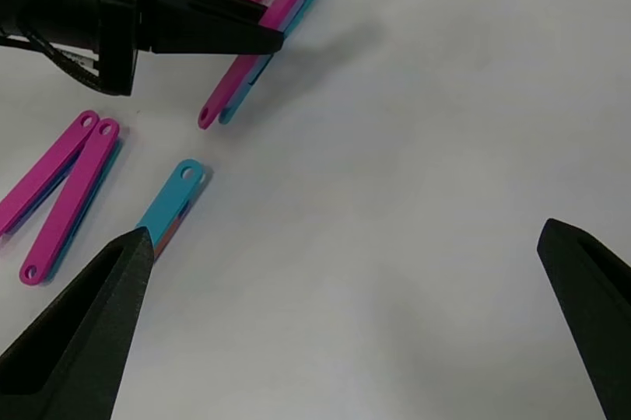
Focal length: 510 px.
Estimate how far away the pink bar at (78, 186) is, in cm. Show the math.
Physical span ≈ 12.8 cm
Edges: (28, 284), (113, 120)
Span in pixels = √((113 − 28)² + (284 − 120)²) = 185 px
Depth = focal length × physical span ÷ span in pixels = 510 × 12.8 ÷ 185 = 35.3 cm
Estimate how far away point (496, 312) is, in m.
0.27
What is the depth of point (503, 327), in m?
0.26
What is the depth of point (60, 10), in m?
0.25
